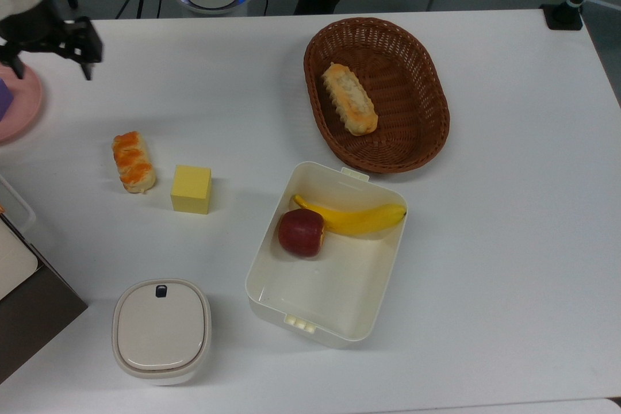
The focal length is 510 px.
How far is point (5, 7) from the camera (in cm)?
52.9
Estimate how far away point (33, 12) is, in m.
0.563
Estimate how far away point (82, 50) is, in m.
0.675
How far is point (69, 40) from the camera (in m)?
0.659
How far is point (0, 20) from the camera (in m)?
0.563
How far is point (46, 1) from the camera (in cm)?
57.6
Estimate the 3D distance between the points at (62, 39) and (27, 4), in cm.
9.2
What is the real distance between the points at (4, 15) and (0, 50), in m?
0.124
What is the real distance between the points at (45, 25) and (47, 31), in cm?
0.9
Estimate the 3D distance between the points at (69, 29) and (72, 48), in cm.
3.6
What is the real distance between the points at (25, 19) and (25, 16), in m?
0.006
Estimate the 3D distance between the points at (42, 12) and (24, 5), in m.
0.035
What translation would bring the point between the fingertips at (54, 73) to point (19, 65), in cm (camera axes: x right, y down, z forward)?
-4.3, -0.7, -1.4
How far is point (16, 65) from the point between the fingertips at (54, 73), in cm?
4.9
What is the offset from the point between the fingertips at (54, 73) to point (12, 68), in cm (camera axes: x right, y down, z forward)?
-4.4, 0.1, -3.1
